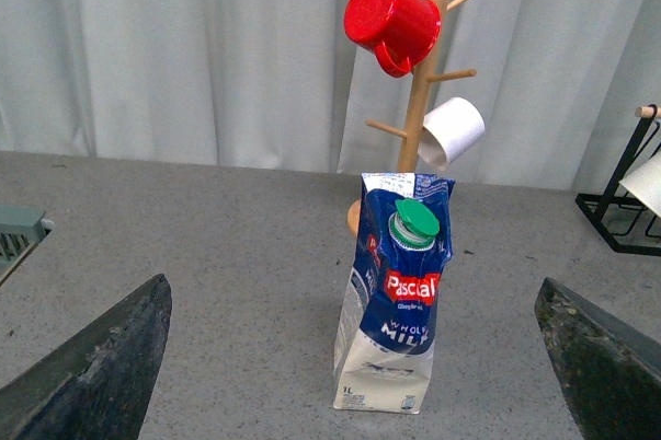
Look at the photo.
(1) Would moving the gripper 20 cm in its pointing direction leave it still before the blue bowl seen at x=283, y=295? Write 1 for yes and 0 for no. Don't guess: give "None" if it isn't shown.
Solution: None
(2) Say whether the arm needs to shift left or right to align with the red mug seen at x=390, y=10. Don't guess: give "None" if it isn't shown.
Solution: right
